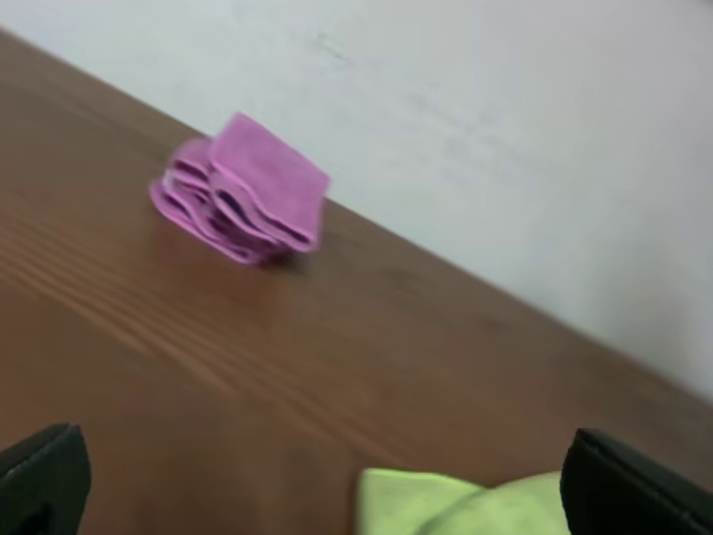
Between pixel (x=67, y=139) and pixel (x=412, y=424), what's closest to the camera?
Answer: pixel (x=412, y=424)
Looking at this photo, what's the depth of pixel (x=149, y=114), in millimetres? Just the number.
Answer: 590
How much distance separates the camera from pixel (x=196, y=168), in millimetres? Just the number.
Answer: 400
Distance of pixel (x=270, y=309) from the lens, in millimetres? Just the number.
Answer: 406
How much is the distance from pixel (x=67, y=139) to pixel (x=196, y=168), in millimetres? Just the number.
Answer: 161
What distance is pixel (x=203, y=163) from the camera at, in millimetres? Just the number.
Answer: 398
